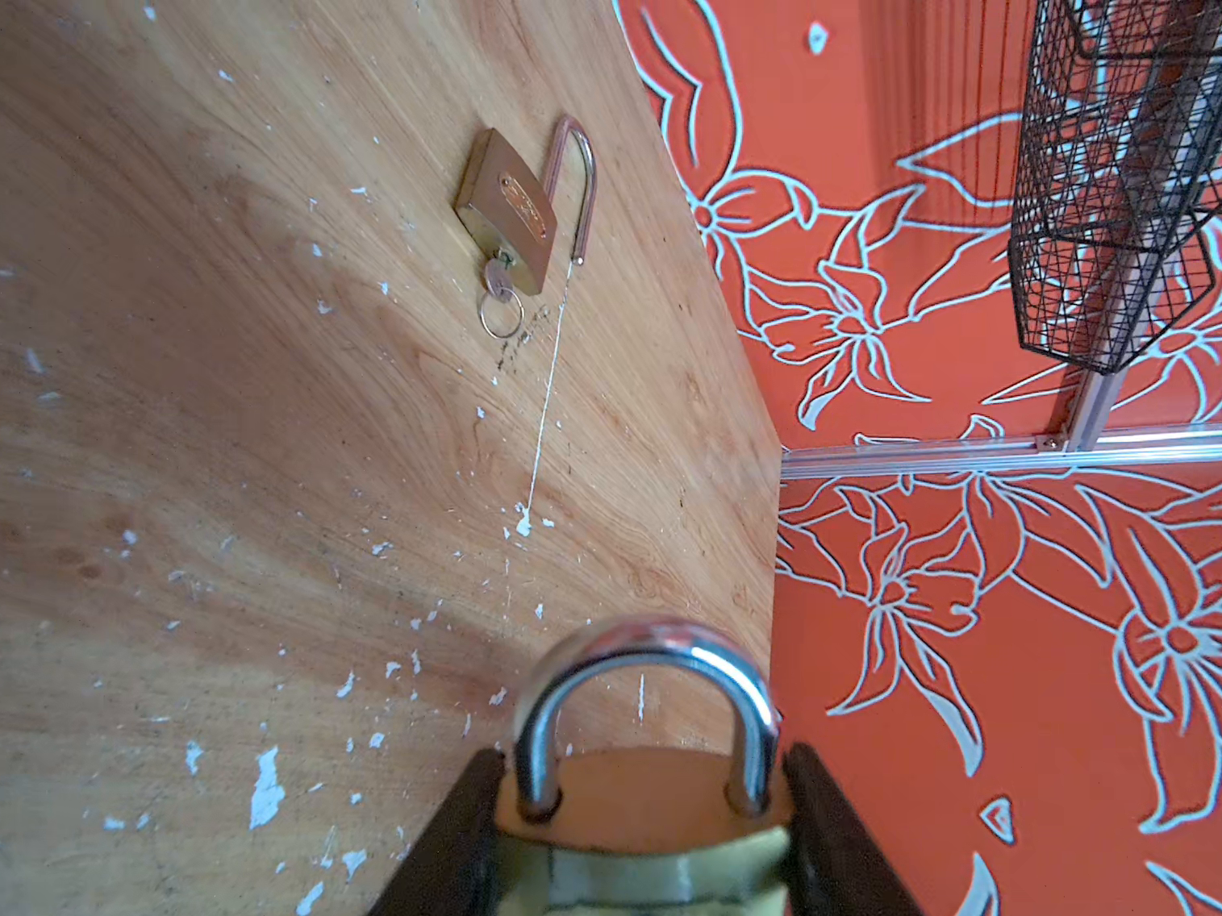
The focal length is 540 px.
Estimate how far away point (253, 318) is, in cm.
16.6
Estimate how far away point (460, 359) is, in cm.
24.3
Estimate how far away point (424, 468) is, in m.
0.221
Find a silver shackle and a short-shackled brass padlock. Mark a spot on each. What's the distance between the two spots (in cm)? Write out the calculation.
Silver shackle: pixel (654, 639), depth ~ 7.6 cm
Short-shackled brass padlock: pixel (638, 851), depth ~ 7.1 cm
Offset across the image ~ 2.4 cm
Depth offset = 7.6 - 7.1 = 0.5 cm
Straight-line distance = sqrt(offset across the image**2 + depth offset**2) = sqrt(2.4**2 + 0.5**2) = 2.5 cm
